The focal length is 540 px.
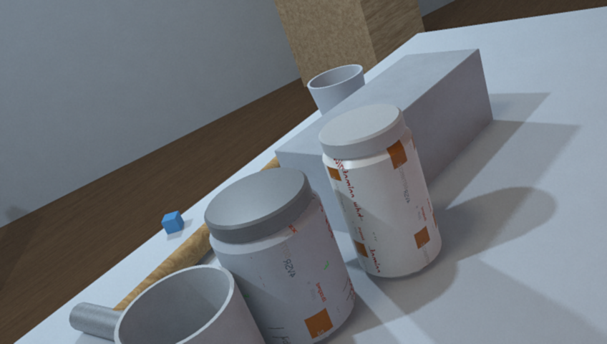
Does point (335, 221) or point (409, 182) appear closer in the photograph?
point (409, 182)

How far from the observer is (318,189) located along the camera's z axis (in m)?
0.511

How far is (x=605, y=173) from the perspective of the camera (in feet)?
1.522

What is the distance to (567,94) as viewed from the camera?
0.619 meters

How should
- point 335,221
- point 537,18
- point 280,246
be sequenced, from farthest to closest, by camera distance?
point 537,18 > point 335,221 > point 280,246

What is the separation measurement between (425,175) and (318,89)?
0.620ft

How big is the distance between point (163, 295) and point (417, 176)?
20.8 cm

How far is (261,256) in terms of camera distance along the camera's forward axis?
0.360m

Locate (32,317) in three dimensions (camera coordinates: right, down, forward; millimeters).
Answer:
(-940, 505, 1868)

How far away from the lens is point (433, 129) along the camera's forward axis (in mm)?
541

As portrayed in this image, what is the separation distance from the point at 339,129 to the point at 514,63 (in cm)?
45.5

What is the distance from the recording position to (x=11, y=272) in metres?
2.270

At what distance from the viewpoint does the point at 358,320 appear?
0.407m

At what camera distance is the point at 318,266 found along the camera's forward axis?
0.378 metres

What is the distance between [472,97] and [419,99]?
0.100 metres

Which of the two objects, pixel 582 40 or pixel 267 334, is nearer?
pixel 267 334

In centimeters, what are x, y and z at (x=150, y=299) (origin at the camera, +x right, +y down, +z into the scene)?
(-11.0, 9.2, 38.6)
